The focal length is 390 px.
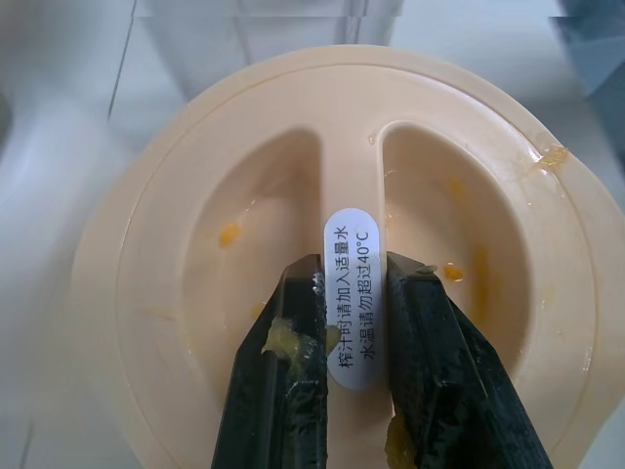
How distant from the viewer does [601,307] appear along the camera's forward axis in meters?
0.10

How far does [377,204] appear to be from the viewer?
9.8cm

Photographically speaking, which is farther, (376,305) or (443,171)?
(443,171)

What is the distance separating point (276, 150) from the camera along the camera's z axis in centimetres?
10.9

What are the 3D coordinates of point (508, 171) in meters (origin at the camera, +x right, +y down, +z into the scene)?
(0.055, -0.017, 0.105)

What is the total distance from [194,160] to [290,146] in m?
0.03

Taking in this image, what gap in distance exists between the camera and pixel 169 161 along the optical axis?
0.11 meters

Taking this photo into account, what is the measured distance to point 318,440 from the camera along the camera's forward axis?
0.06 m

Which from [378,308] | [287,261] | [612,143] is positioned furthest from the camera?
[612,143]

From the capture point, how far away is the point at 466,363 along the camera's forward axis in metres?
0.06

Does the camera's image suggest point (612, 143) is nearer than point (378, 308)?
No

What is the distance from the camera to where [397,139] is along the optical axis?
0.11m

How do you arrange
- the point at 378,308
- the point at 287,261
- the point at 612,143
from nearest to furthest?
the point at 378,308 → the point at 287,261 → the point at 612,143

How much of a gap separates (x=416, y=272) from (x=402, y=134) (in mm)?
44

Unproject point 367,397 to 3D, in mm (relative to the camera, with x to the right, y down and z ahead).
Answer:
(13, 37, 86)

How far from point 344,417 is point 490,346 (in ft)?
0.12

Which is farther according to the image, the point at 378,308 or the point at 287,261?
the point at 287,261

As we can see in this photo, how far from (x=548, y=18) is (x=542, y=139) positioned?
29.7 cm

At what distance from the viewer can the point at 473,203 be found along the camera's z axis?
0.364 feet

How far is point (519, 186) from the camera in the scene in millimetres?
104

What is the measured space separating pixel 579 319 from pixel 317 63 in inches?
3.93

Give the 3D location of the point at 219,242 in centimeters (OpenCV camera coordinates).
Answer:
(-2.6, 0.3, 11.1)

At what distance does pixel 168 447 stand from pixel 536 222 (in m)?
0.11
